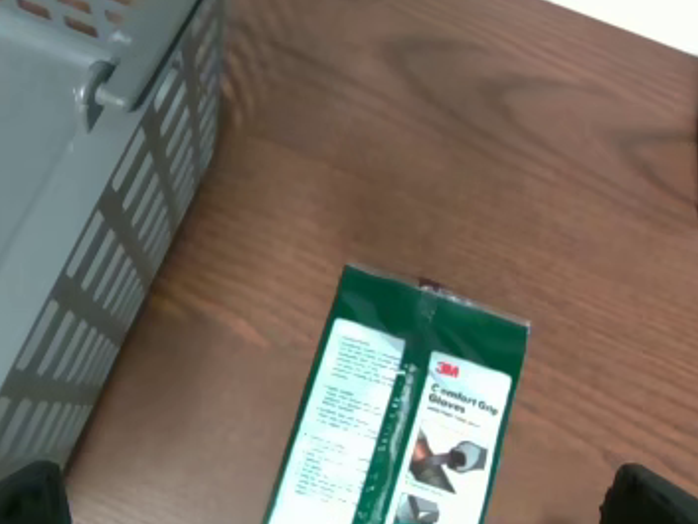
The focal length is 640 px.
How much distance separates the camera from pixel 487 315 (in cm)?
46.1

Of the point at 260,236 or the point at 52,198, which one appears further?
the point at 260,236

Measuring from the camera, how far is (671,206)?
50.5 cm

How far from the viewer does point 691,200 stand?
0.509m

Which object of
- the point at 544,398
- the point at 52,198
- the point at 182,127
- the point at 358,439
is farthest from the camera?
the point at 544,398

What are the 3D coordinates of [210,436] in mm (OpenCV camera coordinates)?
(-91, 115, 418)

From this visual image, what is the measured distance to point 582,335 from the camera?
18.43 inches

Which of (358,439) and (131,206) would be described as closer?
(131,206)

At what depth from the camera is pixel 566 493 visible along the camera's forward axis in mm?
436

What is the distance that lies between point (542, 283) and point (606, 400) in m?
0.093

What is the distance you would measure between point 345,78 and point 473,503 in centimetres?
32.3

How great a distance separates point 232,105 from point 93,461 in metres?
0.269

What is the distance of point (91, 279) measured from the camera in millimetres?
255

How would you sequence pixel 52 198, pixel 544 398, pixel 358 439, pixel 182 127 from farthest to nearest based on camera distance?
pixel 544 398 → pixel 358 439 → pixel 182 127 → pixel 52 198

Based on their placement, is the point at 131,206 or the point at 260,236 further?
the point at 260,236

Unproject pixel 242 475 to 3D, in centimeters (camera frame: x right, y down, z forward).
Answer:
(-7.0, 13.9, 41.4)

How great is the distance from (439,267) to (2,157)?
0.313 metres

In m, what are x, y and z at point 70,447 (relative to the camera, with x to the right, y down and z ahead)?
(-0.162, 0.108, 0.367)

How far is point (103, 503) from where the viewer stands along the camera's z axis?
0.400 m

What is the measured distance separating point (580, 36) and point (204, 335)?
0.387 m

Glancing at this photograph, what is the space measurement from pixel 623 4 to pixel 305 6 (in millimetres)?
256

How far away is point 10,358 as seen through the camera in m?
0.166

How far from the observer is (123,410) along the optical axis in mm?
416
